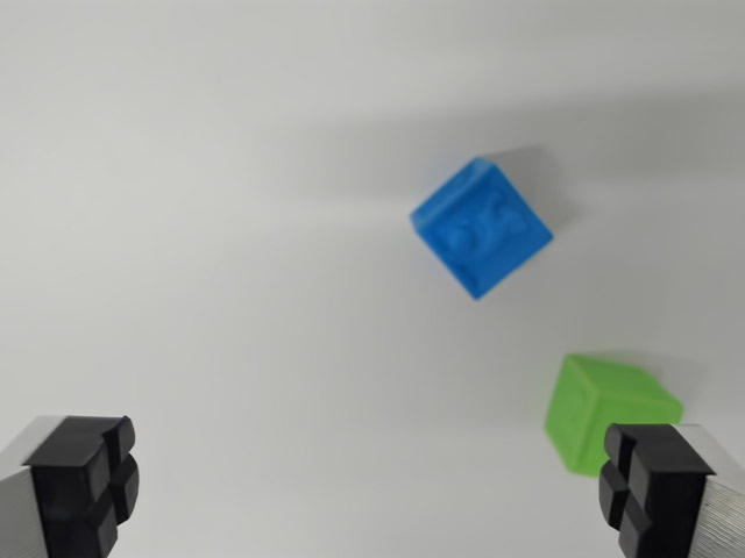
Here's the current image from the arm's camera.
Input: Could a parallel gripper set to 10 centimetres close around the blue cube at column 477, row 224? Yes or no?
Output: Yes
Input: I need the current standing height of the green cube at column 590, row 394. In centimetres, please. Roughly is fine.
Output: About 5 centimetres
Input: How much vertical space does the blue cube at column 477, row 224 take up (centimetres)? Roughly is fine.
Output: About 5 centimetres
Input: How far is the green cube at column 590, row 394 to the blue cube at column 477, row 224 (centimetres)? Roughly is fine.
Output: About 12 centimetres
